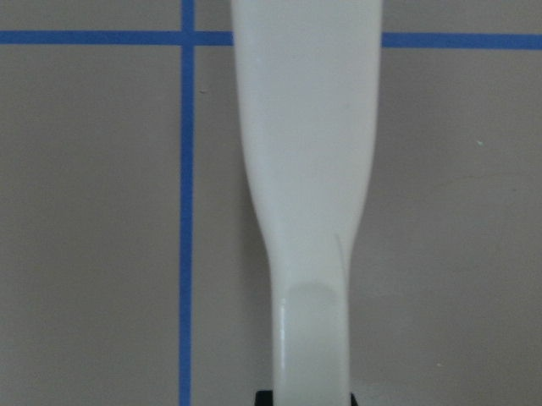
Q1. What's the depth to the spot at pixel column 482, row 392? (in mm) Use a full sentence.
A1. The spot at pixel column 482, row 392 has a depth from the camera of 296 mm.

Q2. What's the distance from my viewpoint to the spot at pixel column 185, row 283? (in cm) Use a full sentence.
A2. The depth of the spot at pixel column 185, row 283 is 30.7 cm.

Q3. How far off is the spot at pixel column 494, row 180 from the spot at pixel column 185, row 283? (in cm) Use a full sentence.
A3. The real-world distance between the spot at pixel column 185, row 283 and the spot at pixel column 494, row 180 is approximately 24.0 cm.

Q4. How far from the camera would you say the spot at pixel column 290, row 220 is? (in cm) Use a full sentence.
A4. The spot at pixel column 290, row 220 lies at roughly 13.2 cm from the camera.

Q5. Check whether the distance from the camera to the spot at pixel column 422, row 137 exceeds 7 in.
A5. yes

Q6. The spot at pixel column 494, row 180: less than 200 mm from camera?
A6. no

